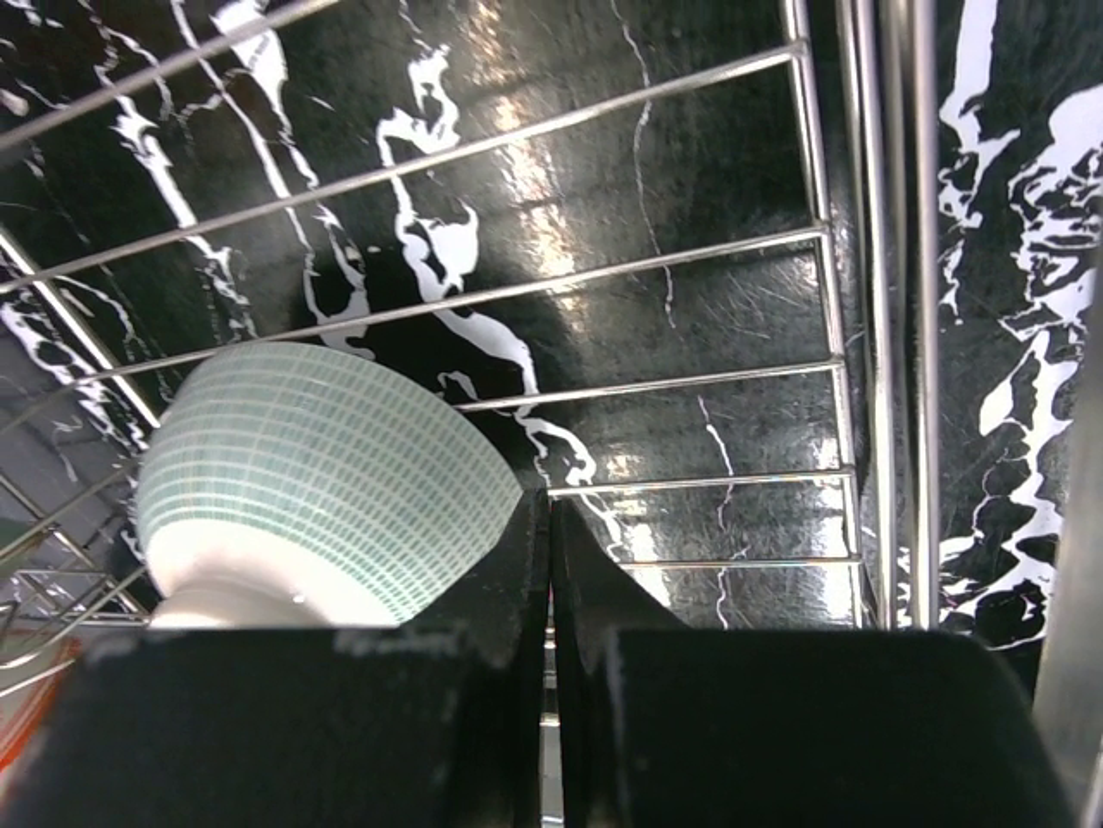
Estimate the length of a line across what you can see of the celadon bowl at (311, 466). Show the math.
Real span ≈ 9.4 cm
Edges: (138, 486), (517, 482)
Apparent span = √((517 − 138)² + (486 − 482)²) = 379 px
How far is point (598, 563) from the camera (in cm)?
10.1
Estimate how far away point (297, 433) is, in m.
0.151
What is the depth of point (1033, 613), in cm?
20.1
